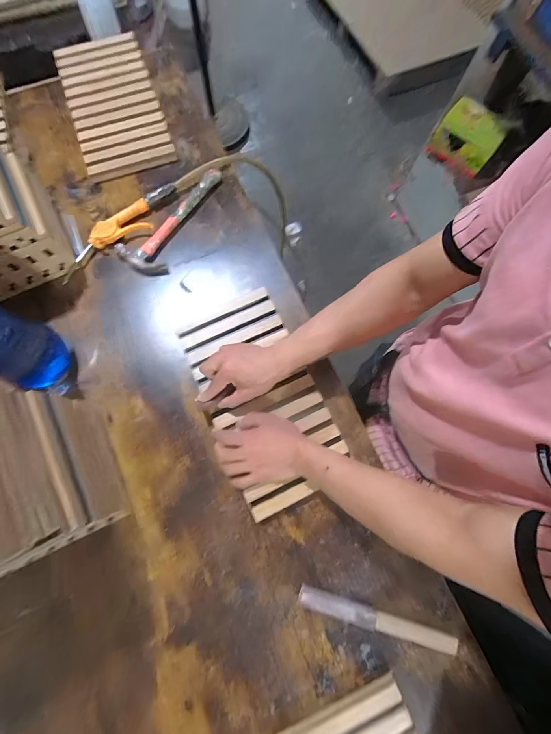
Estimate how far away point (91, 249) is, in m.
0.592
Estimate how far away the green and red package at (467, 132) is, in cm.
127.8
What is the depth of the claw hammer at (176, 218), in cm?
62.0
